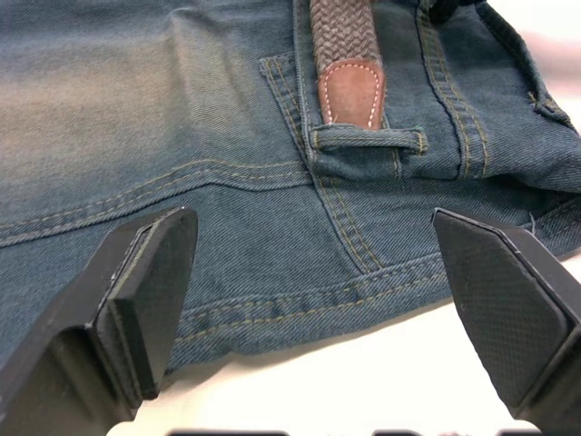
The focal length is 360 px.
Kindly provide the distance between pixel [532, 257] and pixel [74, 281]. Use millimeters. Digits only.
84

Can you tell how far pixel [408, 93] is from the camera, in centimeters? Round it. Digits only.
20

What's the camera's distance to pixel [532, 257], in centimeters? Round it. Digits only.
7

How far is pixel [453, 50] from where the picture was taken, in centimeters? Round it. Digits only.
23

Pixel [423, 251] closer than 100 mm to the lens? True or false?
False

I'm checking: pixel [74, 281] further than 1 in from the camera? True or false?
True

